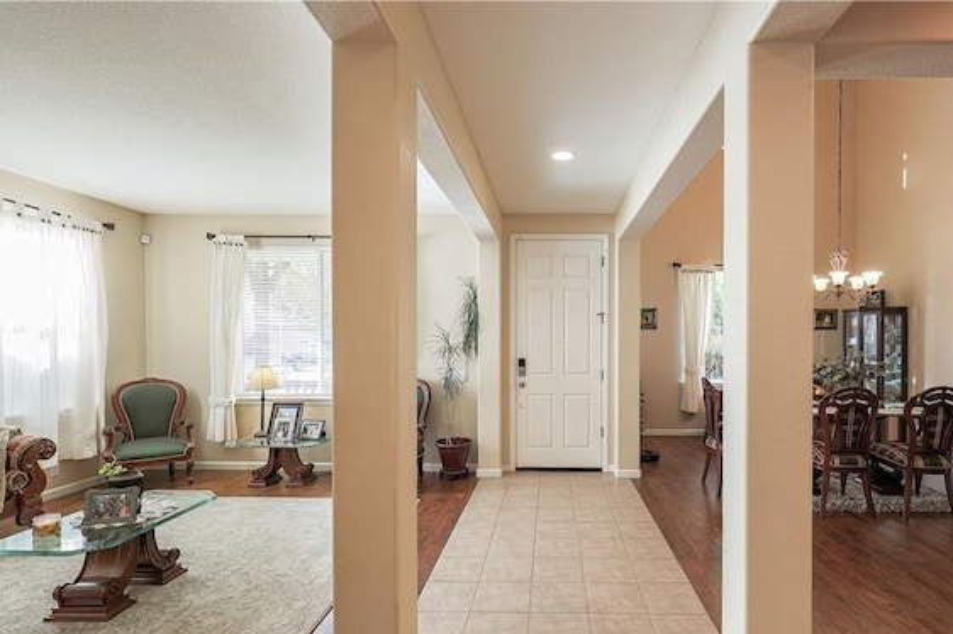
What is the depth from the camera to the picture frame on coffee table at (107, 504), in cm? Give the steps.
Edges: (83, 510), (140, 506)
Actual size across the line of sight ≈ 29.6 cm
Apparent size = √((140 - 83)² + (510 - 506)²) = 57 px
Focal length ≈ 540 px
Distance = focal length × actual size / apparent size = 540 × 29.6 / 57 = 280.4 cm
